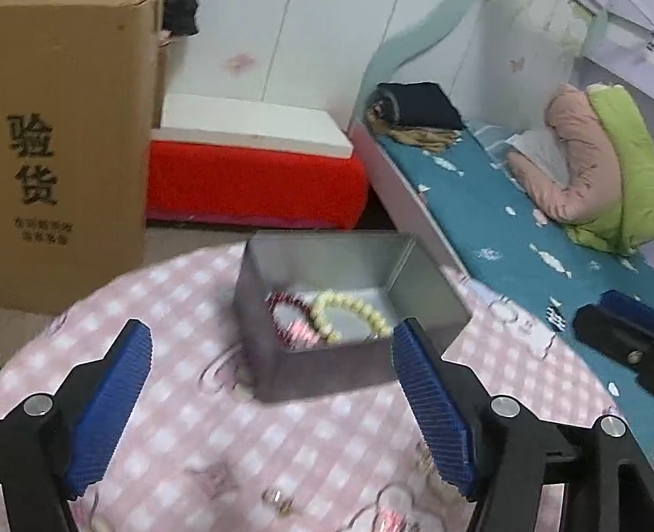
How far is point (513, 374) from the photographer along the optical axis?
342 millimetres

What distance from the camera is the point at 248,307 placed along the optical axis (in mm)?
263

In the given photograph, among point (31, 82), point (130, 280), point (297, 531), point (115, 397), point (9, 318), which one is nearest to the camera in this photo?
point (115, 397)

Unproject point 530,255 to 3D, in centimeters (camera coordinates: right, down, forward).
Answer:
(61.9, -1.8, 112.2)

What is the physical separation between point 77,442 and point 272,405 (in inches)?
7.97

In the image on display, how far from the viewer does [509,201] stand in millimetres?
1344

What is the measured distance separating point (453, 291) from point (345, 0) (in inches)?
53.88

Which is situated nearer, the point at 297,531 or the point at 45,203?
the point at 297,531

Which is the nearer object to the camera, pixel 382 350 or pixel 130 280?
pixel 382 350

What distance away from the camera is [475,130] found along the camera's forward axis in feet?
5.650

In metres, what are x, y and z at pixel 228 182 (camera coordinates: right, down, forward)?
(-0.313, -0.264, 1.256)

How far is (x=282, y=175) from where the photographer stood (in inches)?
50.97

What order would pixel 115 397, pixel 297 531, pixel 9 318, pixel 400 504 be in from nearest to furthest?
pixel 115 397
pixel 297 531
pixel 400 504
pixel 9 318

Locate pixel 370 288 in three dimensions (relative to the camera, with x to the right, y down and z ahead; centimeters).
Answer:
(3.9, 2.1, 36.5)

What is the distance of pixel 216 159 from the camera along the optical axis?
1.185 metres

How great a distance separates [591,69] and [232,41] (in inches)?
69.48

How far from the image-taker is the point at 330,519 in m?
0.211

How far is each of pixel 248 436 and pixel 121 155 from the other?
2.246 feet

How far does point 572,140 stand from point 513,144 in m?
0.267

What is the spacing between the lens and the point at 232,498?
0.669 feet

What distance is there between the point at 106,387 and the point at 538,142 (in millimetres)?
1715

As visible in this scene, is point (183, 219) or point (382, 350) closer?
point (382, 350)

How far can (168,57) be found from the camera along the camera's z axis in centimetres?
104.3
